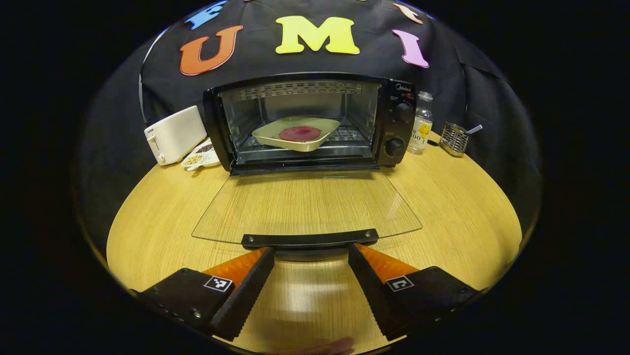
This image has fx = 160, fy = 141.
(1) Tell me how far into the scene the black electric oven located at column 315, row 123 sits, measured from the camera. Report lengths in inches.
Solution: 12.8 in
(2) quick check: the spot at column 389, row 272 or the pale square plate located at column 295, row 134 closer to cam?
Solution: The spot at column 389, row 272
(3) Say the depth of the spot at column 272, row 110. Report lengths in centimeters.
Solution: 40.6 cm
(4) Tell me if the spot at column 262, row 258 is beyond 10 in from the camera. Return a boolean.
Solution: False
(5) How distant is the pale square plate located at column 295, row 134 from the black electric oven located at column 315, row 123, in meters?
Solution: 0.067 m
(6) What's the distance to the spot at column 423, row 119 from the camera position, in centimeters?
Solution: 29.9 cm
